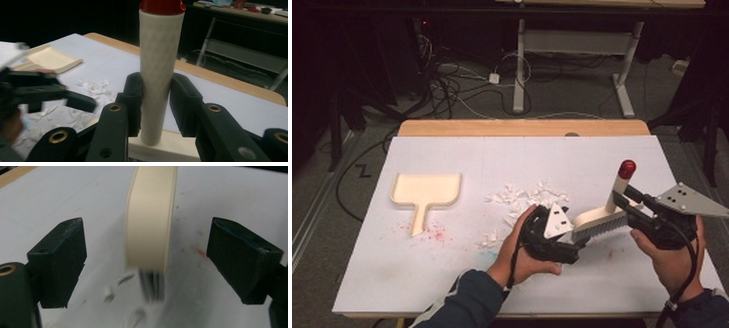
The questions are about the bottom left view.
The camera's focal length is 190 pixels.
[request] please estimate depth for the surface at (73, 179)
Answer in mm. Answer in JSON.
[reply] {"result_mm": 342}
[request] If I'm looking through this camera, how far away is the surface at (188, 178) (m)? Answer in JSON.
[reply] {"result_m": 0.332}
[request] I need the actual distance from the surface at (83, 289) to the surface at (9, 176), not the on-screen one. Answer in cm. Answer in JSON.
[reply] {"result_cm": 36.5}
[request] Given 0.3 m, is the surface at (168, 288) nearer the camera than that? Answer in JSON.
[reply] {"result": true}
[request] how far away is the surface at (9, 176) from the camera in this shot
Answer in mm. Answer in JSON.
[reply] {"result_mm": 388}
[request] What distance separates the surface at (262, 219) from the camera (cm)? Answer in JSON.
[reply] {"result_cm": 25.5}
